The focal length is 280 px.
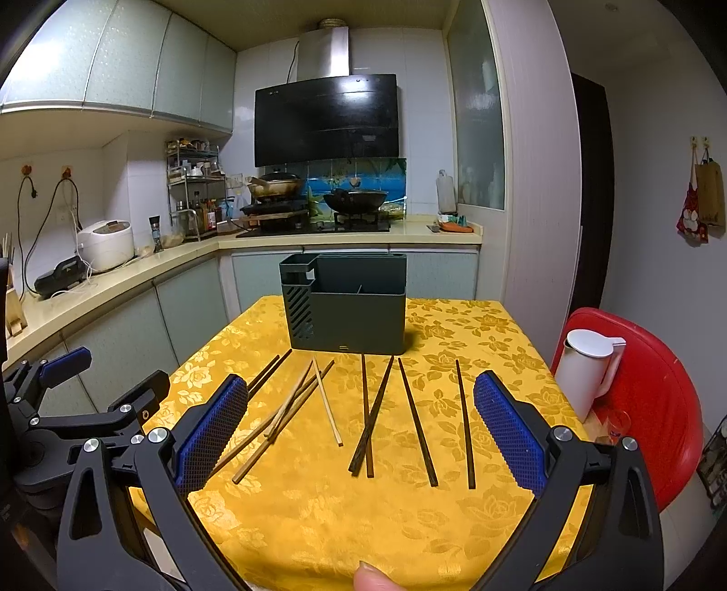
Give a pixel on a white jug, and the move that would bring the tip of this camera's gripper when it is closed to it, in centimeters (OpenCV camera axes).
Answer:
[586, 373], offset (50.9, 13.4, 33.2)

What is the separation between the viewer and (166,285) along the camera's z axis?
0.858 meters

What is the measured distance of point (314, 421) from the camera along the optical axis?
33.3cm

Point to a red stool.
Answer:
[654,409]

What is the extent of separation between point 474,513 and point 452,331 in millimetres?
390

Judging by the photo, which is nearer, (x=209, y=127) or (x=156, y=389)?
(x=156, y=389)

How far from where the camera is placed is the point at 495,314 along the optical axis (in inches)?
24.15

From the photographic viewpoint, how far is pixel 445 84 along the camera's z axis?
1.281 meters

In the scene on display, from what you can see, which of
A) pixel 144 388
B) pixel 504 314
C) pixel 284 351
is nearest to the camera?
pixel 144 388

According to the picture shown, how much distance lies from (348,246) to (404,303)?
0.751 meters

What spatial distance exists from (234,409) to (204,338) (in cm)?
122.1

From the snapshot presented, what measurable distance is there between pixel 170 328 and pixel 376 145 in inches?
52.59

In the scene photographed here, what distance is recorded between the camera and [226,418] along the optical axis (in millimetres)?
88

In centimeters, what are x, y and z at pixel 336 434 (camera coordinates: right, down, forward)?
(-2.9, 16.3, 30.6)

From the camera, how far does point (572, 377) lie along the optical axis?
0.491m

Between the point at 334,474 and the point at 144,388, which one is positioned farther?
the point at 334,474

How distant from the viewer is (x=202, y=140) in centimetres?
132.5

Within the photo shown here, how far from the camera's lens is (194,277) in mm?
1036

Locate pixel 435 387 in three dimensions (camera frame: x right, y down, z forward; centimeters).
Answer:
(11.2, 13.3, 39.1)
